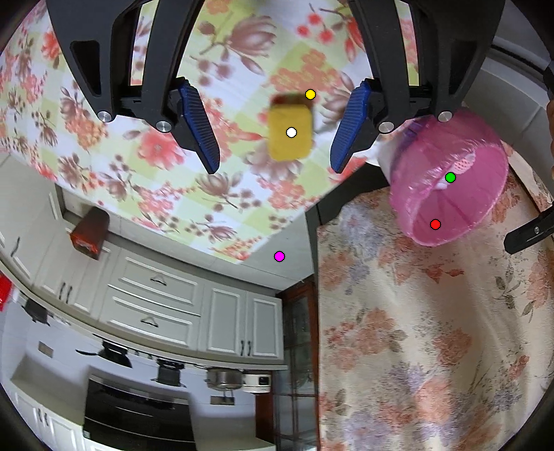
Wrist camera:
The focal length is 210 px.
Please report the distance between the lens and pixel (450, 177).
27.0 cm
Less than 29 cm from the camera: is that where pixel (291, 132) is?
yes
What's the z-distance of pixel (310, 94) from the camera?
21.5 cm
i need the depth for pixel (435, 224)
35.0 cm
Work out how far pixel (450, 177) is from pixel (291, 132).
28.7 cm
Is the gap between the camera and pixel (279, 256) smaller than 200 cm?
yes
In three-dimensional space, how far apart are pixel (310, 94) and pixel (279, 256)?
141.9 cm
